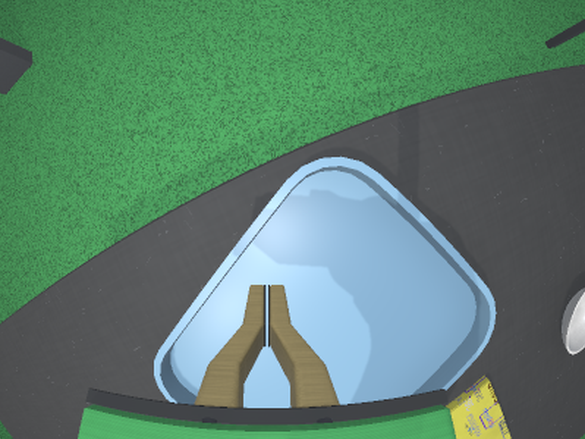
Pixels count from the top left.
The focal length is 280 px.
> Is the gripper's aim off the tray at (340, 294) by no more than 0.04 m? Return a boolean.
False
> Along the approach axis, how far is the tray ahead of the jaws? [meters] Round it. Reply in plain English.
Close to 0.05 m.
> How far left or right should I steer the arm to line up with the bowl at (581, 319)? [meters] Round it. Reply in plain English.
Looks like 0.38 m right.
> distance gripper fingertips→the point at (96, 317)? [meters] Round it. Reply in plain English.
roughly 0.21 m
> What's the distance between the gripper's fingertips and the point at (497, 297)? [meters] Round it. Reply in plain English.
0.23 m from the fingertips.
